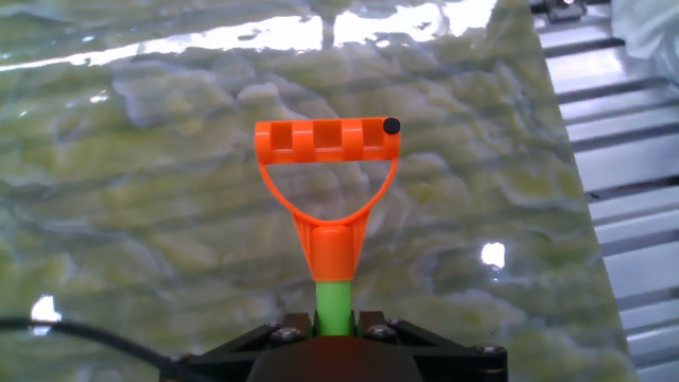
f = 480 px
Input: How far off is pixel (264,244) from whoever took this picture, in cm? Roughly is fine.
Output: 34
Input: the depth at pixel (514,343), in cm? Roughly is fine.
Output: 33
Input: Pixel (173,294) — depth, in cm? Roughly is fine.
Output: 33
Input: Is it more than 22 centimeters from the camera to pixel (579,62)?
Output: yes
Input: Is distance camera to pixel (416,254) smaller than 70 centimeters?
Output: yes
